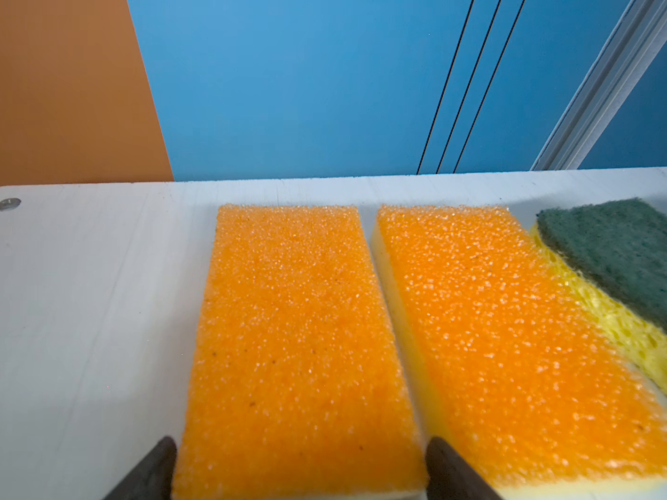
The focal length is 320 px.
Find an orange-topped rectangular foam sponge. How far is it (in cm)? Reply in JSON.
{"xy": [302, 425], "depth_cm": 8.7}
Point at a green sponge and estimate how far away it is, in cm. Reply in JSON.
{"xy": [602, 243], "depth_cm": 14.3}
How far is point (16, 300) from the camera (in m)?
0.139
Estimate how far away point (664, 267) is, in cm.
13.3
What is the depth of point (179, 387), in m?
0.116
